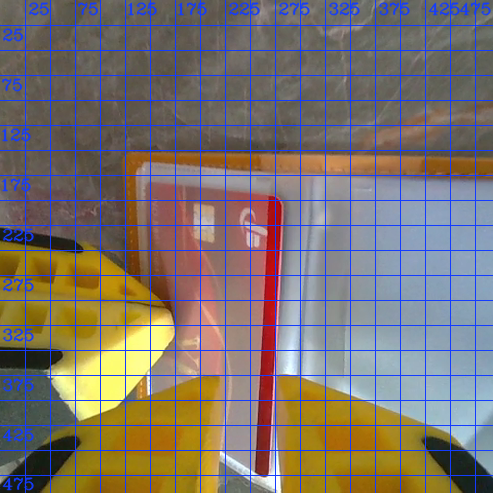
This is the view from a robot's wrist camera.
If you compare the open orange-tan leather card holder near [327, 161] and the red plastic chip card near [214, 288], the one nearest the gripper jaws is the red plastic chip card.
